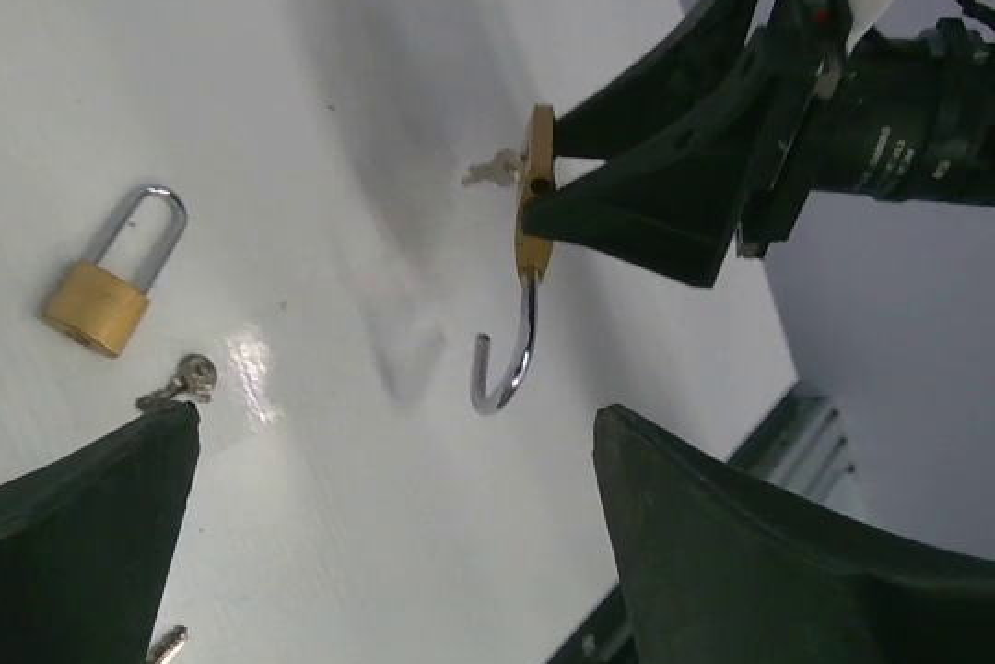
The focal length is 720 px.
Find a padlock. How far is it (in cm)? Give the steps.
Pixel: (100, 307)
Opposite edges: (91, 246), (153, 282)
Span in pixels = sqrt((153 - 91)^2 + (282 - 246)^2) = 72 px
Physical span: about 2.7 cm
Distance from the camera = focal length * physical span / span in pixels = 720 * 2.7 / 72 = 27.0 cm
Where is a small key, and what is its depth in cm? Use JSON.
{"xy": [194, 380], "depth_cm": 29.1}
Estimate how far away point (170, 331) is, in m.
0.291
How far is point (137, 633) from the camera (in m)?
0.116
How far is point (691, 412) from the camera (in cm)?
52.1
